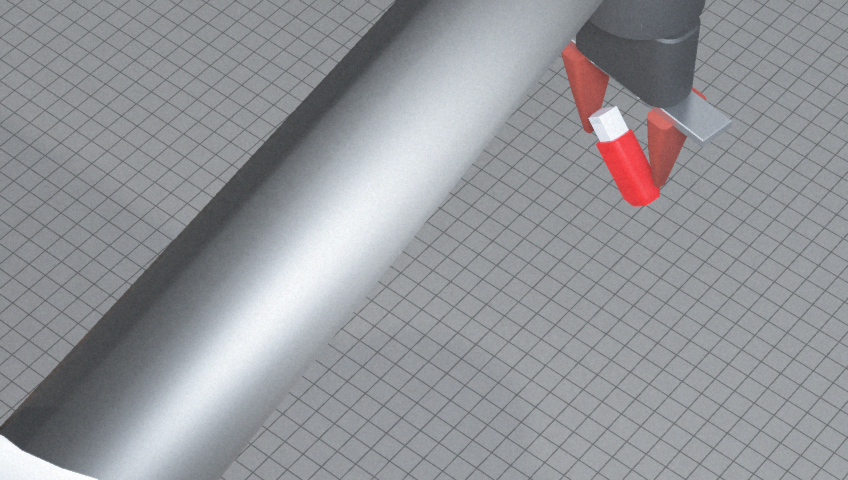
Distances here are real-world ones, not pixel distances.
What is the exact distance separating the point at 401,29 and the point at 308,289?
0.145 meters

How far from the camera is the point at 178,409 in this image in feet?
2.515

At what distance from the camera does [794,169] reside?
245.1 centimetres

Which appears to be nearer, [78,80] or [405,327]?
[405,327]

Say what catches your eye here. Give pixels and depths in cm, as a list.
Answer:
- plug [624,157]: 130.0 cm

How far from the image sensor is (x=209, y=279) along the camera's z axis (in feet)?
2.641

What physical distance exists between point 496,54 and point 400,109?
6.4cm

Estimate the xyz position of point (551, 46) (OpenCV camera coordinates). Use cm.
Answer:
(5.2, -7.9, 97.5)

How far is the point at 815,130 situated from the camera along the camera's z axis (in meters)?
2.486

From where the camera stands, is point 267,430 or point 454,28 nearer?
point 454,28

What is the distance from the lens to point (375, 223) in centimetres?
86.0

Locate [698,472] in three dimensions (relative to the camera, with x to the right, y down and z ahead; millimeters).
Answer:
(254, 215, 2212)

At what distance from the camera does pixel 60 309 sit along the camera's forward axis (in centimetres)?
233.2

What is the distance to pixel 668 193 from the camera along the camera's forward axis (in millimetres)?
2430

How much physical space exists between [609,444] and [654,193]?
3.114 ft

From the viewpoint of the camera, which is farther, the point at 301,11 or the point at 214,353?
the point at 301,11

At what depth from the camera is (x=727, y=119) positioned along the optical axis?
1.232m
